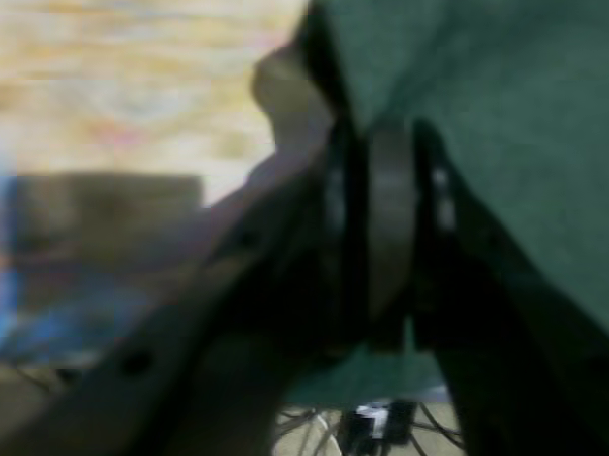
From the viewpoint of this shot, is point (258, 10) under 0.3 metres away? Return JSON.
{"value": true}
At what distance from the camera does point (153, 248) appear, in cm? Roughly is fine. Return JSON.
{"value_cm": 14}
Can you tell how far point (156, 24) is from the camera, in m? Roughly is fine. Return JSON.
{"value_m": 0.14}
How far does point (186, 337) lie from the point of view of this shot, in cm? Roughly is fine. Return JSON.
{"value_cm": 7}
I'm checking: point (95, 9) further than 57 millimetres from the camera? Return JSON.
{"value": true}
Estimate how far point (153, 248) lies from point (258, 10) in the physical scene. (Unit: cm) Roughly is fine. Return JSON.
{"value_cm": 7}
